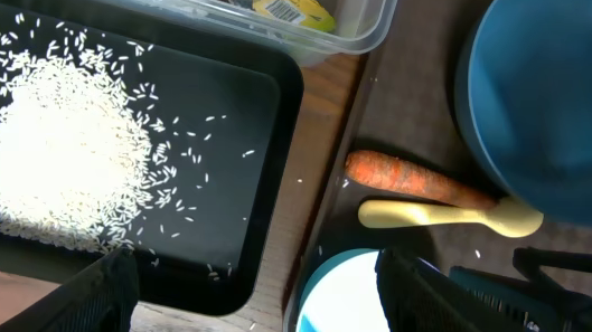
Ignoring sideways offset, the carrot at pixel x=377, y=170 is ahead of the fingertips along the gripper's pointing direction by 6.3 inches.
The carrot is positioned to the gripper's right.
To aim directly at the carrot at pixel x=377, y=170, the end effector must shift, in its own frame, down.
